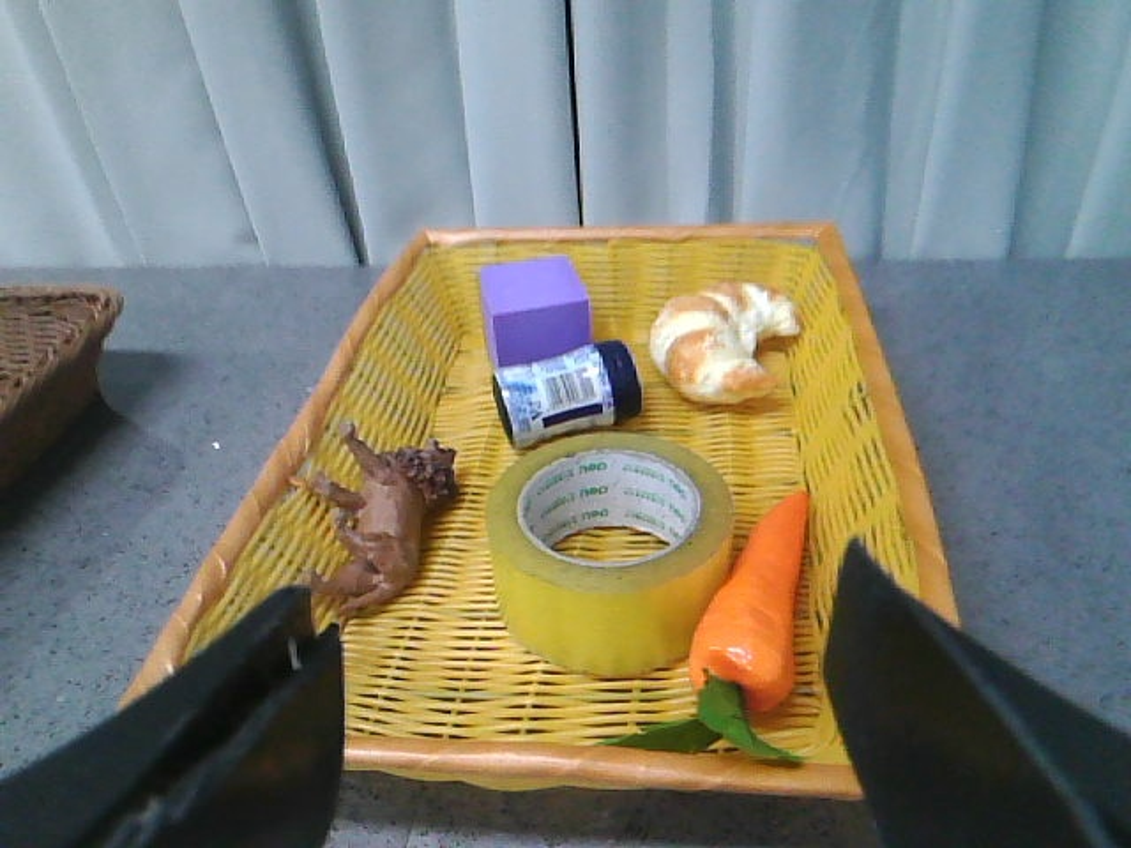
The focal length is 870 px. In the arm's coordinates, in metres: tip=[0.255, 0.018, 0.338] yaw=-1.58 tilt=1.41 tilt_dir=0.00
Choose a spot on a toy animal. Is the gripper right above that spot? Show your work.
Toy animal: pixel (380, 513)
Going straight down, the gripper lands: below the picture
Offset right in the picture ≈ -0.104 m
Offset up in the picture ≈ 0.251 m
Picture right, in the arm's axes = (cos(yaw), sin(yaw)) = (cos(-1.58), sin(-1.58)) = (-0.009, -1.000)
Picture up, in the arm's axes = (-sin(yaw), cos(yaw)) = (1.000, -0.009)
Move = offset right * picture right + offset up * picture up = -0.104 * (-0.009, -1.000) + 0.251 * (1.000, -0.009) = (0.252, 0.102) m
Target = tip + move = (0.255, 0.018) + (0.252, 0.102) = (0.507, 0.120) m
Distance to move = sqrt(0.252^2 + 0.102^2) = 0.272 m
Lined up (within 0.02 m)? 0.272 >= 0.02, so no
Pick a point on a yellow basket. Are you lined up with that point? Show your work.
Yellow basket: pixel (884, 513)
Going straight down, the gripper lands: below the picture
Offset right in the picture ≈ 0.121 m
Offset up in the picture ≈ 0.214 m
Picture right, in the arm's axes = (cos(yaw), sin(yaw)) = (cos(-1.58), sin(-1.58)) = (-0.009, -1.000)
Picture up, in the arm's axes = (-sin(yaw), cos(yaw)) = (1.000, -0.009)
Move = offset right * picture right + offset up * picture up = 0.121 * (-0.009, -1.000) + 0.214 * (1.000, -0.009) = (0.213, -0.123) m
Target = tip + move = (0.255, 0.018) + (0.213, -0.123) = (0.468, -0.105) m
Distance to move = sqrt(0.213^2 + (-0.123)^2) = 0.246 m
Lined up (within 0.02 m)? 0.246 >= 0.02, so no
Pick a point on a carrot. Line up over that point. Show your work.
Carrot: pixel (759, 603)
Going straight down, the gripper lands: below the picture
Offset right in the picture ≈ 0.061 m
Offset up in the picture ≈ 0.178 m
Picture right, in the arm's axes = (cos(yaw), sin(yaw)) = (cos(-1.58), sin(-1.58)) = (-0.009, -1.000)
Picture up, in the arm's axes = (-sin(yaw), cos(yaw)) = (1.000, -0.009)
Move = offset right * picture right + offset up * picture up = 0.061 * (-0.009, -1.000) + 0.178 * (1.000, -0.009) = (0.177, -0.063) m
Target = tip + move = (0.255, 0.018) + (0.177, -0.063) = (0.432, -0.045) m
Distance to move = sqrt(0.177^2 + (-0.063)^2) = 0.188 m
Lined up to begin with (within 0.02 m)? 0.188 >= 0.02, so no
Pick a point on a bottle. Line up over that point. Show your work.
Bottle: pixel (566, 394)
Going straight down, the gripper lands: below the picture
Offset right in the picture ≈ -0.013 m
Offset up in the picture ≈ 0.334 m
Picture right, in the arm's axes = (cos(yaw), sin(yaw)) = (cos(-1.58), sin(-1.58)) = (-0.009, -1.000)
Picture up, in the arm's axes = (-sin(yaw), cos(yaw)) = (1.000, -0.009)
Move = offset right * picture right + offset up * picture up = -0.013 * (-0.009, -1.000) + 0.334 * (1.000, -0.009) = (0.334, 0.010) m
Target = tip + move = (0.255, 0.018) + (0.334, 0.010) = (0.589, 0.028) m
Distance to move = sqrt(0.334^2 + 0.010^2) = 0.334 m
Lined up to begin with (within 0.02 m)? 0.334 >= 0.02, so no
